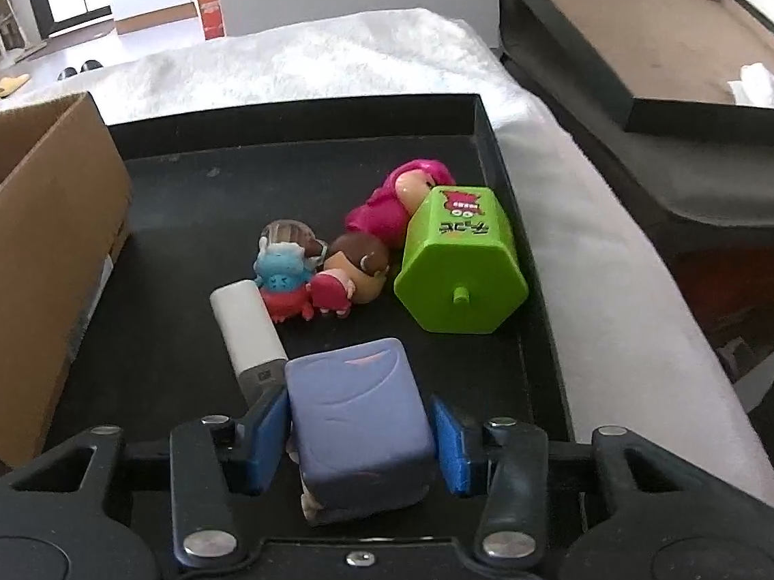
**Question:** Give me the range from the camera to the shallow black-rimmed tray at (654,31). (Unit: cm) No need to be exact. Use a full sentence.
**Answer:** The depth of the shallow black-rimmed tray at (654,31) is 45 cm.

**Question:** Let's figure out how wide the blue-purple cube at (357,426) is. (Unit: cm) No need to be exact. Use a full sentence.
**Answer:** Measured across, the blue-purple cube at (357,426) comes to 3 cm.

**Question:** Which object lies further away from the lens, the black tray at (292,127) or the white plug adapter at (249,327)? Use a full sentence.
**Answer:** From the camera's viewpoint, the farther of the black tray at (292,127) and the white plug adapter at (249,327) is the black tray.

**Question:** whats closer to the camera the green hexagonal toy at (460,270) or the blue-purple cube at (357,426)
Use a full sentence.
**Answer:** When the green hexagonal toy at (460,270) and the blue-purple cube at (357,426) are compared by distance to the camera, the closer is the blue-purple cube.

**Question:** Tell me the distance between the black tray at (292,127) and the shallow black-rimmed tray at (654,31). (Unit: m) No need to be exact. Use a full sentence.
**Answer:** As the crow flies, the black tray at (292,127) to the shallow black-rimmed tray at (654,31) is 0.43 m.

